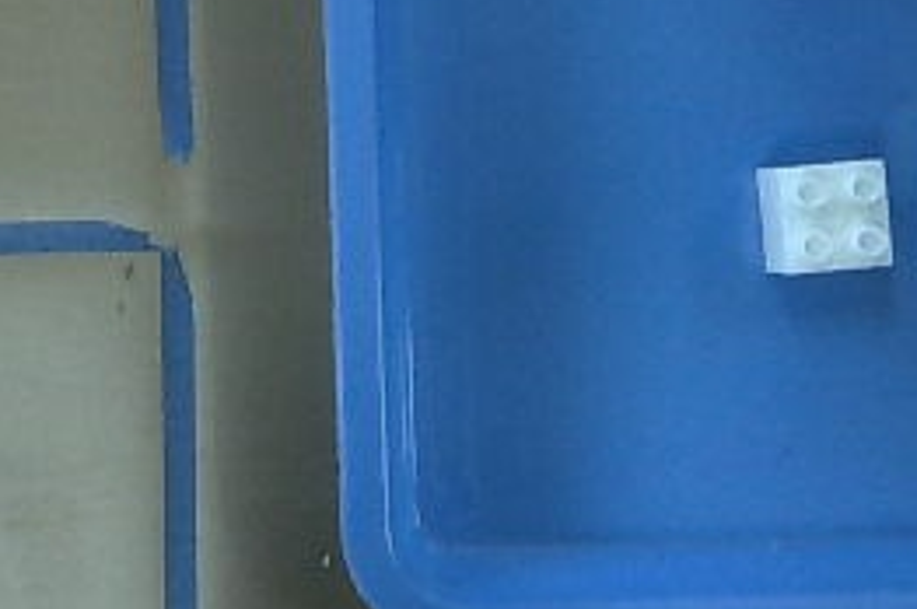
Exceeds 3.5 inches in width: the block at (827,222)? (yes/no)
No
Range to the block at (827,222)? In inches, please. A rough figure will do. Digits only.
19
